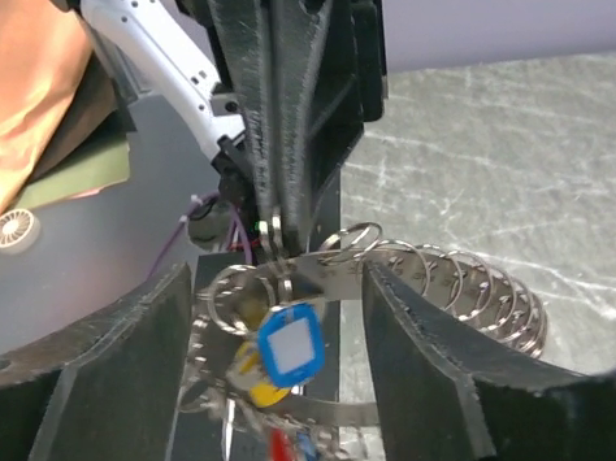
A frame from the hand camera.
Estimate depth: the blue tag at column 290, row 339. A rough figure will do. 0.16 m
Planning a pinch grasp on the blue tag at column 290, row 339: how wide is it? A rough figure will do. 0.02 m
